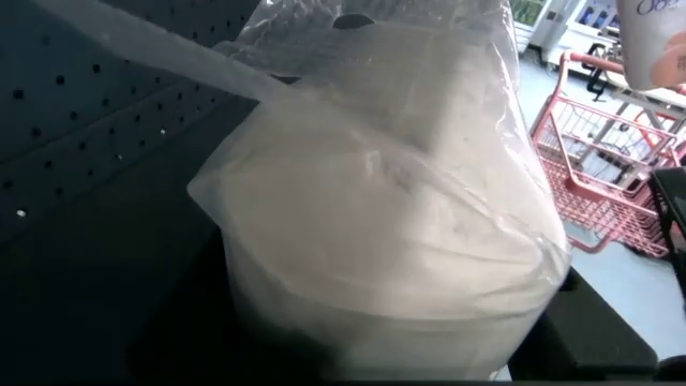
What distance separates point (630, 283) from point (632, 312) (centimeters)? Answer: Roughly 19.7cm.
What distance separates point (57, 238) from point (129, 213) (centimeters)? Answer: Roughly 4.7cm.
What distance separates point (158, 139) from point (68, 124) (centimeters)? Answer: Roughly 8.2cm.
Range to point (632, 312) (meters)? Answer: The depth is 1.491m.
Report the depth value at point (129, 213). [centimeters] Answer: It's 27.5cm away.
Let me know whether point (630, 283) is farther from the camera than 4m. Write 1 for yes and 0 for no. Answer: 0
